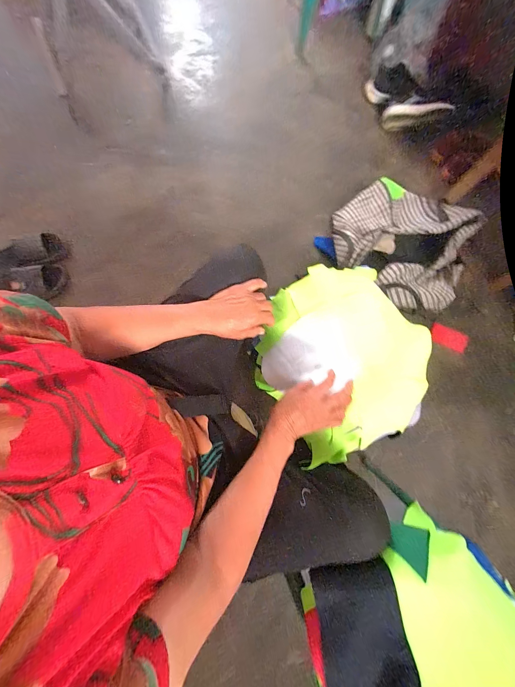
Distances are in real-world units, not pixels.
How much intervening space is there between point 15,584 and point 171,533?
13.9cm

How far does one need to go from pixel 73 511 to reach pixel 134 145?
1268mm

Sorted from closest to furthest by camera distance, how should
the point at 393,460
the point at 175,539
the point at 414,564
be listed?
the point at 175,539 < the point at 414,564 < the point at 393,460

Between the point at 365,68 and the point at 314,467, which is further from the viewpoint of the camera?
the point at 365,68

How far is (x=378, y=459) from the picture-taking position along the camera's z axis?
0.86m

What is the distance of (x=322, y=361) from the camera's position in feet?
1.70

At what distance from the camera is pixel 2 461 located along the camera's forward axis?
0.16m

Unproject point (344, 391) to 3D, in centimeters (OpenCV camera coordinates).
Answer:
(14.4, 7.9, 42.2)

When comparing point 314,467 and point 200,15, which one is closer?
point 314,467

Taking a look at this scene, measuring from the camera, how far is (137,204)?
1.03 meters

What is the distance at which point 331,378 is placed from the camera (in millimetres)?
431

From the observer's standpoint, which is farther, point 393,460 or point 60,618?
point 393,460

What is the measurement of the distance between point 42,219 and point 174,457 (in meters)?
1.20

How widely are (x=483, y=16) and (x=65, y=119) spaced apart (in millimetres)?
1540

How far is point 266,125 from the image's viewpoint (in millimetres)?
1038

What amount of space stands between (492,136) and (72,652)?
1411 mm

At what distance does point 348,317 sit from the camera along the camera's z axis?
52.2cm

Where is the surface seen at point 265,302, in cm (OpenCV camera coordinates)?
(1.5, -7.4, 46.5)

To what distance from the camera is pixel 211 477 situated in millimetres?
377

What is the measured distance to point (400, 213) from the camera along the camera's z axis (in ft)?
2.97

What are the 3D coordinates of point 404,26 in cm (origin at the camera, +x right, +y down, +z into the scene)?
(54.7, -118.2, 95.2)

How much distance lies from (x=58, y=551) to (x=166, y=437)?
6.27 inches

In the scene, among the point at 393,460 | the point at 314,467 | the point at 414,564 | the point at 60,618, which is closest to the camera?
the point at 60,618
